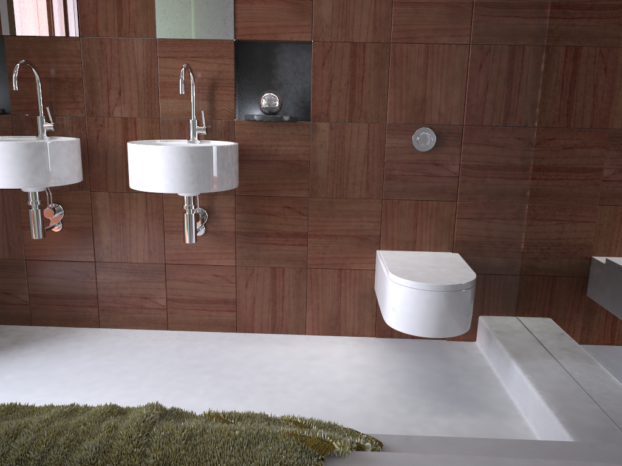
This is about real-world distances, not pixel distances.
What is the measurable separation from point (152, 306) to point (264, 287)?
1.71 ft

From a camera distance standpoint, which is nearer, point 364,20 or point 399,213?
point 364,20

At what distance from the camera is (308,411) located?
183cm

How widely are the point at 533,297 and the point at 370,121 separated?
98 centimetres

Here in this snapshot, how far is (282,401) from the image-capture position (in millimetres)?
1889

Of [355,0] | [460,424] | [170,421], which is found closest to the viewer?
[170,421]

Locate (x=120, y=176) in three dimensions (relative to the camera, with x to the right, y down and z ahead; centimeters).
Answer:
(-82, -24, 232)

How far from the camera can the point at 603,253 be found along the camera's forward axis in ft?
5.42

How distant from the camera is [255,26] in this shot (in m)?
2.17

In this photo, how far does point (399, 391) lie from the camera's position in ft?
6.48

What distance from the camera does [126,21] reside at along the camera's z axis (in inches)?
85.8

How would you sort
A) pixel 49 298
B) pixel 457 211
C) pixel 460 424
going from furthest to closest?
pixel 49 298 → pixel 457 211 → pixel 460 424

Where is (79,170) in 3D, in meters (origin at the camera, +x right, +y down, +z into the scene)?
(-0.92, -0.25, 2.13)

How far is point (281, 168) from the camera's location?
2.29 meters

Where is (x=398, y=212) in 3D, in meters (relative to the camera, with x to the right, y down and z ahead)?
(0.38, -0.09, 2.31)

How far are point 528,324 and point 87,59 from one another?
2.12 m

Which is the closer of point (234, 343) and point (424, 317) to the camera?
point (424, 317)

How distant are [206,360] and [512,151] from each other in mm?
1524

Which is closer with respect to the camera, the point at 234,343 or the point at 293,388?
the point at 293,388

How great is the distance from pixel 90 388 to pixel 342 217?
1.19m

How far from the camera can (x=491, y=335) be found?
2207 mm

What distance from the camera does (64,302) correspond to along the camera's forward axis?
245 centimetres

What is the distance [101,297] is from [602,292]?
201cm
